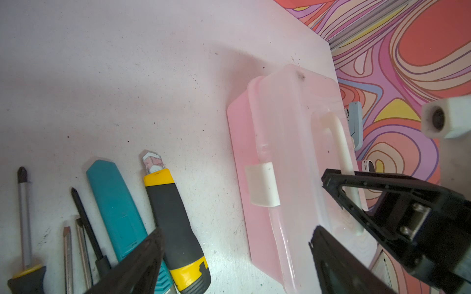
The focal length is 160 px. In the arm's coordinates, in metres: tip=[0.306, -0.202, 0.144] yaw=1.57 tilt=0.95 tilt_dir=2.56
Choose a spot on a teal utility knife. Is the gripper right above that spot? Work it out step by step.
Teal utility knife: pixel (116, 206)
Where the gripper would land: (170, 218)
Offset right in the picture ≈ -0.052 m
Offset up in the picture ≈ 0.014 m
Picture right, in the arm's axes = (cos(yaw), sin(yaw)) = (cos(1.57), sin(1.57)) = (0.001, 1.000)
Picture up, in the arm's axes = (-sin(yaw), cos(yaw)) = (-1.000, 0.001)
Move = offset right × picture right + offset up × picture up = -0.052 × (0.001, 1.000) + 0.014 × (-1.000, 0.001) = (-0.014, -0.052) m
Goal = tip + move = (0.306, -0.202) + (-0.014, -0.052) = (0.292, -0.254) m
Distance to move = √((-0.014)² + (-0.052)²) = 0.054 m
Lined up (within 0.02 m)? 0.054 ≥ 0.02, so no
